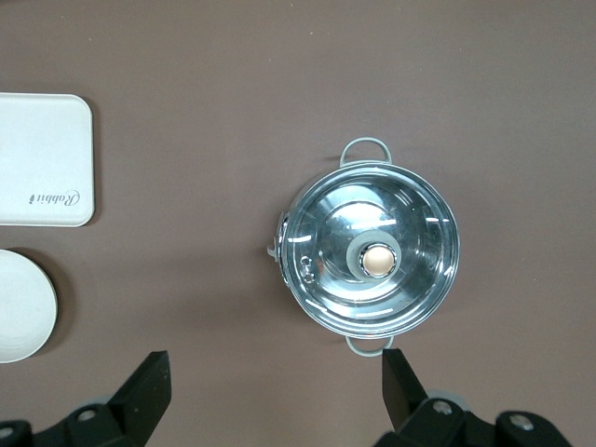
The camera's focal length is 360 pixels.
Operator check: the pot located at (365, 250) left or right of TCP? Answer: right
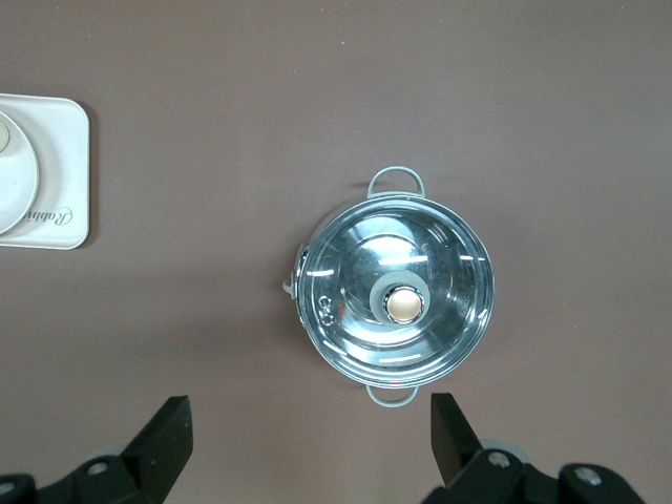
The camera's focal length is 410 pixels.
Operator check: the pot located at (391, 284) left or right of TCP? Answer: right
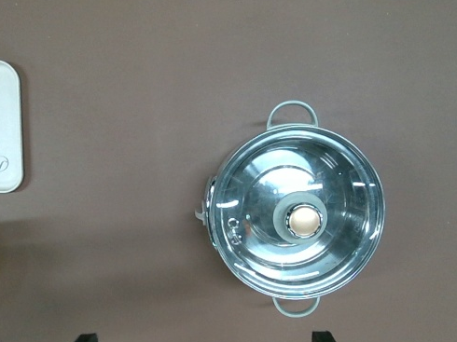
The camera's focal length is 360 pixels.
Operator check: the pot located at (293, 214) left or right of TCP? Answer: right
